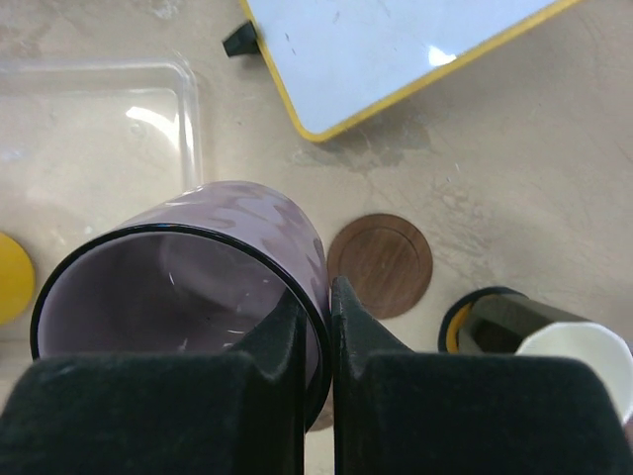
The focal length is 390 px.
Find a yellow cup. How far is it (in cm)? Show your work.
Location: (16, 267)
Opposite edges: (17, 243), (17, 316)
Size in pixels = 316 − 243 = 73 px
Actual size ≈ 5.9 cm
Distance = focal length × actual size / size in pixels = 390 × 5.9 / 73 = 31.5 cm
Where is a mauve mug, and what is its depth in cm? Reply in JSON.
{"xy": [185, 277], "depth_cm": 17.3}
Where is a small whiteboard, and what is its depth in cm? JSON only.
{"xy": [343, 58], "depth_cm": 26.6}
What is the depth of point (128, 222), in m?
0.113
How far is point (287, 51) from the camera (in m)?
0.283
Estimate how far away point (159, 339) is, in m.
0.155
